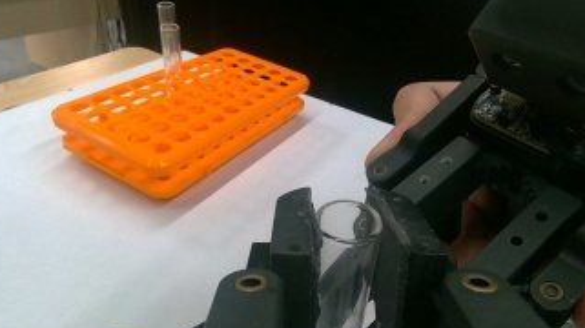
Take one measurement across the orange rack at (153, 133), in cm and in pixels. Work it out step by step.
True size ≈ 23.7 cm
Edge pixels: (88, 160), (307, 84)
Apparent size = sqrt((307 - 88)^2 + (160 - 84)^2) = 232 px
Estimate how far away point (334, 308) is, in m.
0.095
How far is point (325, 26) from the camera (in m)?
1.059
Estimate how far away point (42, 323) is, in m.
0.236
